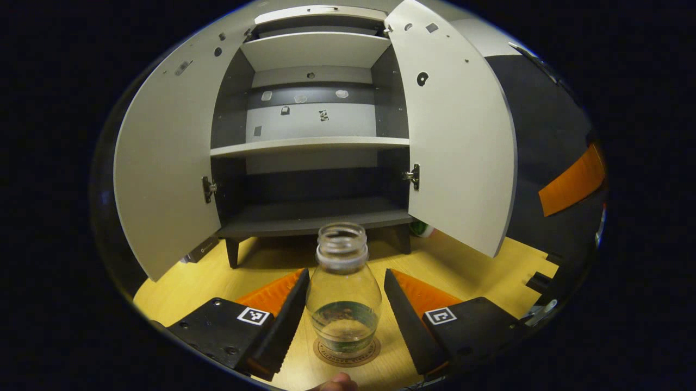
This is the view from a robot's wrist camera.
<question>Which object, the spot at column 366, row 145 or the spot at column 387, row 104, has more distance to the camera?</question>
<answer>The spot at column 387, row 104.</answer>
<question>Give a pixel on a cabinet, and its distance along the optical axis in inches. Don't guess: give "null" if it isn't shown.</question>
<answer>column 309, row 144, 12.3 inches</answer>
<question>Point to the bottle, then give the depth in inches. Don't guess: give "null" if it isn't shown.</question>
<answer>column 341, row 297, 4.1 inches</answer>
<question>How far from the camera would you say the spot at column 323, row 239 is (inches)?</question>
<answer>4.5 inches.</answer>
